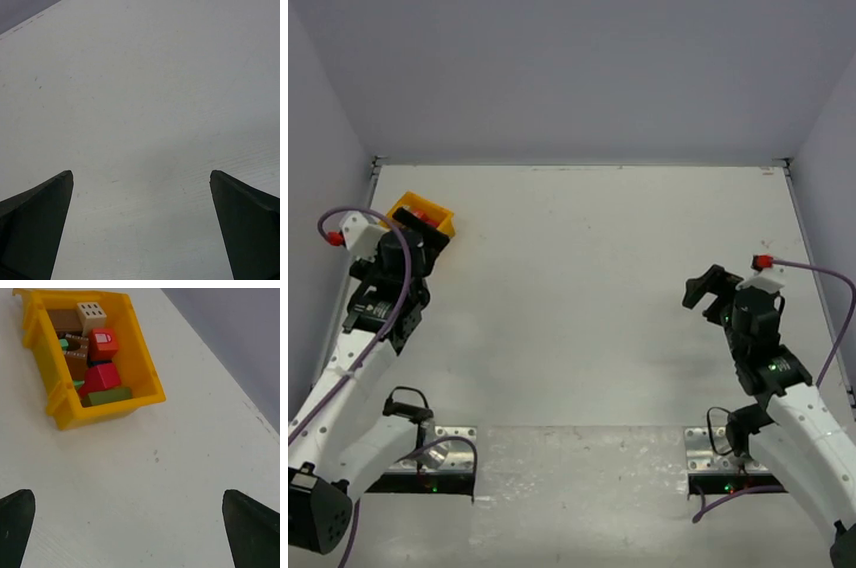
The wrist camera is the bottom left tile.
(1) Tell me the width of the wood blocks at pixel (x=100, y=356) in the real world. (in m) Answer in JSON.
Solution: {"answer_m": 0.037}
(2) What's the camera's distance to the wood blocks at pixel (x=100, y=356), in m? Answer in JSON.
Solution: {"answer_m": 0.389}
